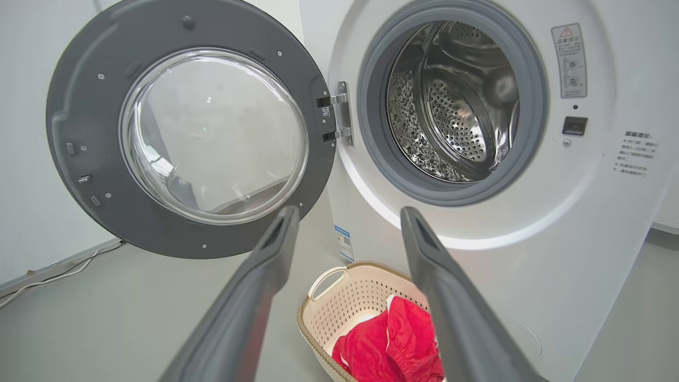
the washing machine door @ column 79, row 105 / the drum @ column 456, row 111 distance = 0.725 m
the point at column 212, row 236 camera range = 0.435 m
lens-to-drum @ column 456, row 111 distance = 0.663 m
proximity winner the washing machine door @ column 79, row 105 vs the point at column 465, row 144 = the washing machine door @ column 79, row 105
